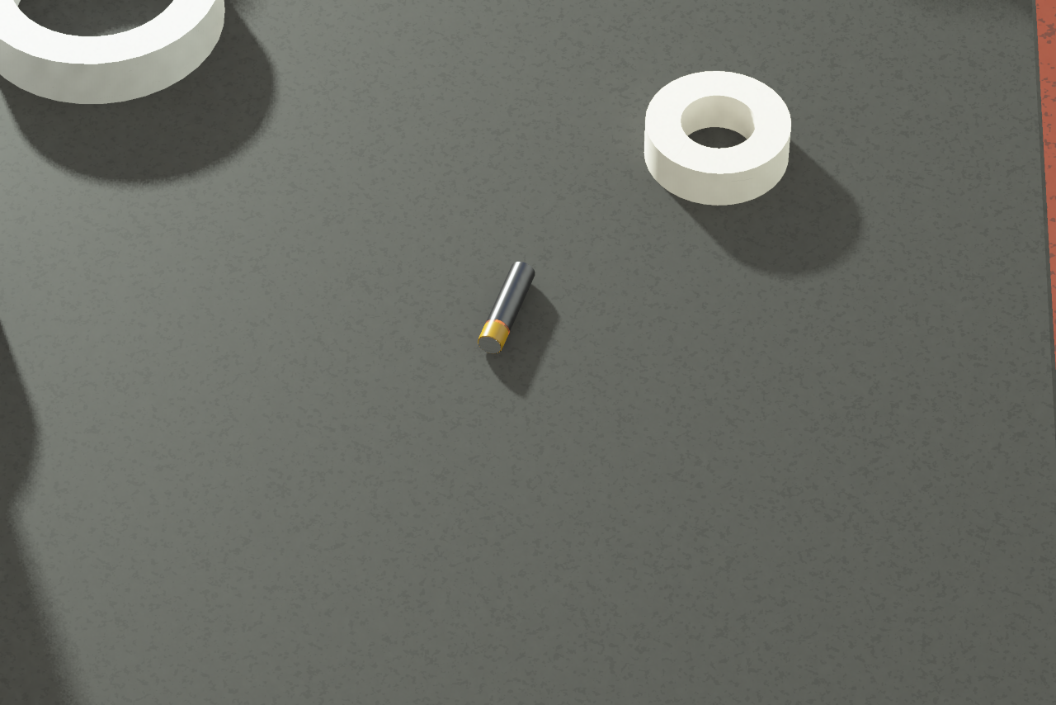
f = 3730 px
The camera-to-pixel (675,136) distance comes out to 1.6m.
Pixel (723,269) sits 1.6m from the camera.
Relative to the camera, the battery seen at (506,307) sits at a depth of 1.5m.
